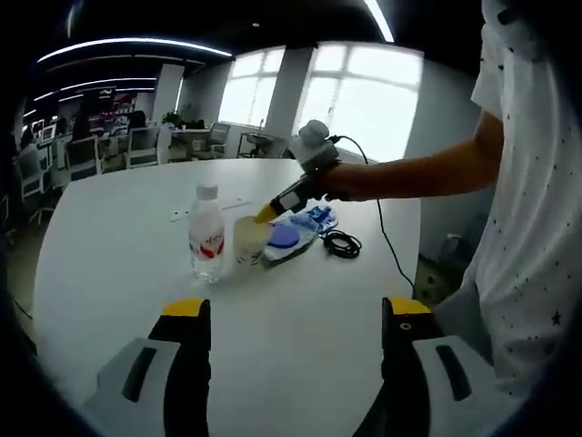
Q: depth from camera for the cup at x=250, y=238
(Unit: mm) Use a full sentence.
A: The distance from the camera to the cup at x=250, y=238 is 310 millimetres.
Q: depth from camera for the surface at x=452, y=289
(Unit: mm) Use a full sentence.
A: The distance from the camera to the surface at x=452, y=289 is 1502 millimetres.
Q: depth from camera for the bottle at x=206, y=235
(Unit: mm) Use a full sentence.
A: The distance from the camera to the bottle at x=206, y=235 is 256 millimetres.
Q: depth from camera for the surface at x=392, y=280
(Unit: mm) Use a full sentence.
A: The distance from the camera to the surface at x=392, y=280 is 427 millimetres.
